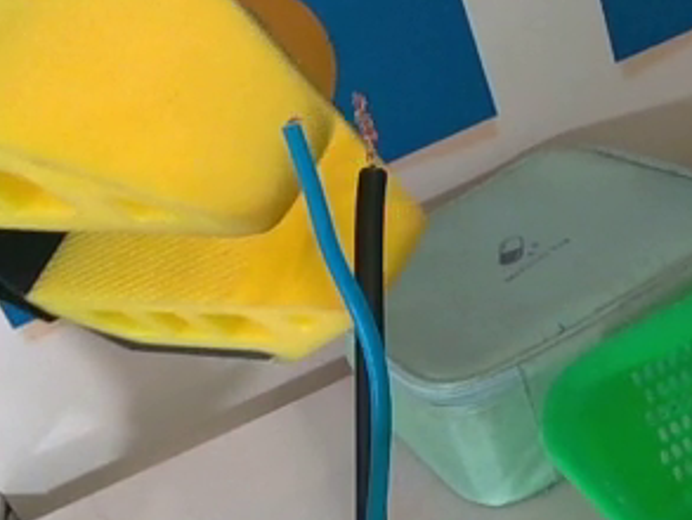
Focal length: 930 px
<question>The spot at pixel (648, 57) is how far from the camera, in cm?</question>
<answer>About 76.0 cm.</answer>
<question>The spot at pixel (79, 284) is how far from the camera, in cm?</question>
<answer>About 14.1 cm.</answer>
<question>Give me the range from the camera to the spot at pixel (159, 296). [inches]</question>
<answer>About 5.0 in.</answer>
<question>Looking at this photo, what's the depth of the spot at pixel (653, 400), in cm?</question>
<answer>About 47.9 cm.</answer>
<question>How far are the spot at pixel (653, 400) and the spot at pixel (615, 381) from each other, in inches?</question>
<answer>About 1.0 in.</answer>
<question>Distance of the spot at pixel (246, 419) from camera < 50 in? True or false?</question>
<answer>True.</answer>
